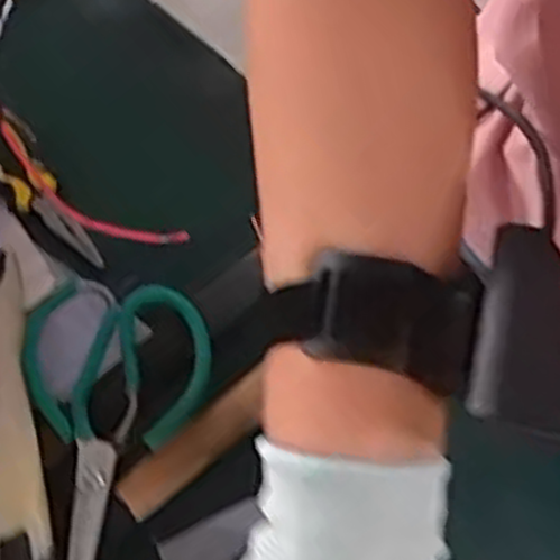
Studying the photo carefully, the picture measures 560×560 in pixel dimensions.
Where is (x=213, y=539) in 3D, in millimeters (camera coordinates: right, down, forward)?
(-39, 139, 504)

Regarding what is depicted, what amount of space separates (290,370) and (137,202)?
0.345 meters

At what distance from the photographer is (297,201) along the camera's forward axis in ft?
1.016

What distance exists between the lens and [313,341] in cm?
29.4

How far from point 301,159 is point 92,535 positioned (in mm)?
258

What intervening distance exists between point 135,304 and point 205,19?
138.1 centimetres

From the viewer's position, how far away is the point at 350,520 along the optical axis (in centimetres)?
28.9

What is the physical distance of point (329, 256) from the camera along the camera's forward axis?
0.976ft

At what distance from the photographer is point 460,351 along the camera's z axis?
299 mm

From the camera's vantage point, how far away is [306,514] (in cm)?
28.9

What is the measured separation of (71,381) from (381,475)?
0.956ft

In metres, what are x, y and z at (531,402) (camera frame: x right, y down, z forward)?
(0.074, 0.035, 0.292)

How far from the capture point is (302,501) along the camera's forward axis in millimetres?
290

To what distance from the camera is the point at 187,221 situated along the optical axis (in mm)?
627

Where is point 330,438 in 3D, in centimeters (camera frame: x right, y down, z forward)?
(1.4, 4.9, 29.6)

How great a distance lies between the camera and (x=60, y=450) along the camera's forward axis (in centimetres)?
50.8

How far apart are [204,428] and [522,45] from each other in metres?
0.266
